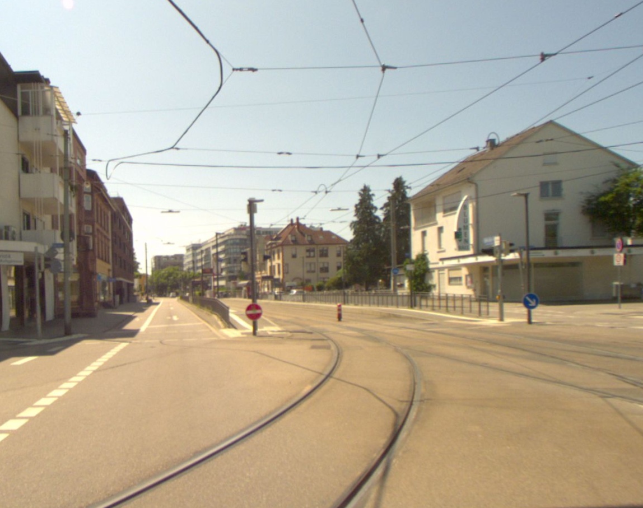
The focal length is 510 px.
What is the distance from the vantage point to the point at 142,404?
721 centimetres

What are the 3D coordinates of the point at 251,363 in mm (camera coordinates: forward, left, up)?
(10795, 1586, -2346)

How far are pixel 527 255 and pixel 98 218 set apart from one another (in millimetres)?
37098

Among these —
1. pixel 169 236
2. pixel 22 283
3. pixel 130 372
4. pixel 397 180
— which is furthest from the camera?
pixel 397 180

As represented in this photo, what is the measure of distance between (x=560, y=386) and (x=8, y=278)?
1972 centimetres

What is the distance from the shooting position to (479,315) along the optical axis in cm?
2456

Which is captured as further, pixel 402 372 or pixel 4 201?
pixel 4 201

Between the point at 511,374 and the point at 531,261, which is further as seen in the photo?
the point at 531,261

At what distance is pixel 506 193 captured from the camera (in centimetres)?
4688

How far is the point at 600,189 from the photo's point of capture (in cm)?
4745

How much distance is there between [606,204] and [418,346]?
3586 cm

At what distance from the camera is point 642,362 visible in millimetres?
11219

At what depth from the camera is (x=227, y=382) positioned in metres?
8.56

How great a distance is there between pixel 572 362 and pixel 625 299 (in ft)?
87.3

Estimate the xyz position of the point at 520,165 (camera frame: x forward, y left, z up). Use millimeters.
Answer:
(47131, -14224, 6668)

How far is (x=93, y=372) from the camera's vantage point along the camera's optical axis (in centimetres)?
1020

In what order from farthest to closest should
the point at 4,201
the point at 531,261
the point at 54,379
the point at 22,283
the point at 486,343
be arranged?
the point at 531,261
the point at 22,283
the point at 4,201
the point at 486,343
the point at 54,379

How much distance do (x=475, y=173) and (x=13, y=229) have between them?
122 feet

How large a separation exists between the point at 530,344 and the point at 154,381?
30.5 feet

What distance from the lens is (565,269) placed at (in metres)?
41.0

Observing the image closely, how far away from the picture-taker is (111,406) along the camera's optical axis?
707 centimetres

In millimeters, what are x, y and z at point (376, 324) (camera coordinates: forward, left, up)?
(21675, -1801, -2841)

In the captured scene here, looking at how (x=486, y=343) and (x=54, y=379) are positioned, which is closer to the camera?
(x=54, y=379)
